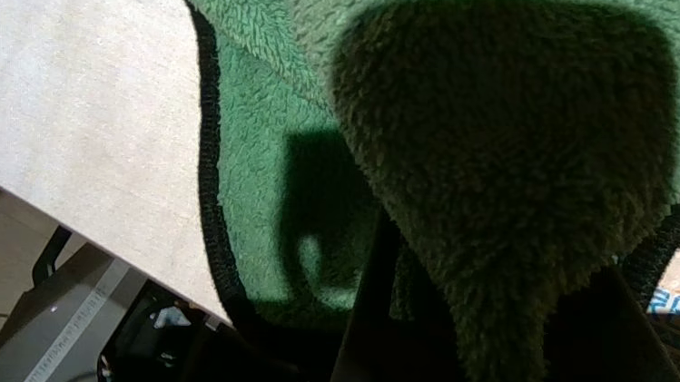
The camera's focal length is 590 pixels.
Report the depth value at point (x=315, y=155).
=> Approx. 13.7 cm.
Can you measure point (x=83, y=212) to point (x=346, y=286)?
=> Approx. 7.1 cm.
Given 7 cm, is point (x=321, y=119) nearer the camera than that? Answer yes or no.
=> No.
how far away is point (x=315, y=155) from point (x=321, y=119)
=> Approx. 0.9 cm.
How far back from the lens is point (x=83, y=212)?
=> Approx. 16.1 cm.
